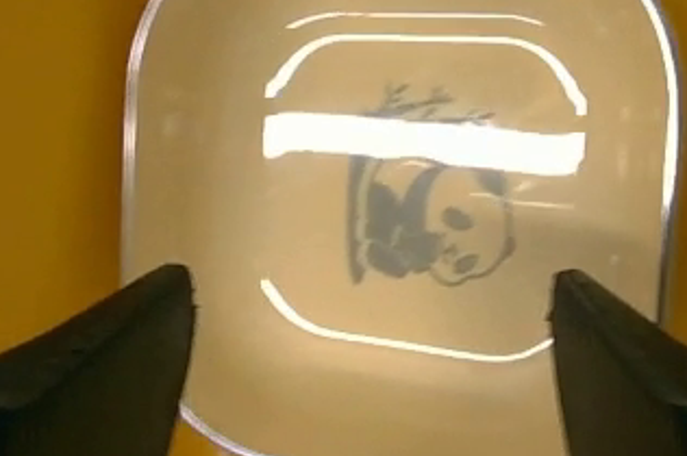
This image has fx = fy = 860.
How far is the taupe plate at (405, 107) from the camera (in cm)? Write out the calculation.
Actual span ≈ 14.1 cm
Edge pixels: (125, 184), (668, 209)
Span in pixels = √((668 − 125)² + (209 − 184)²) = 544 px
Distance from the camera = focal length × actual span ÷ span in pixels = 860 × 14.1 ÷ 544 = 22.3 cm
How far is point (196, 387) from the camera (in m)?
0.23
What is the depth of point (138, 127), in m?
0.23
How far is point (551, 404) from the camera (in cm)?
21.2
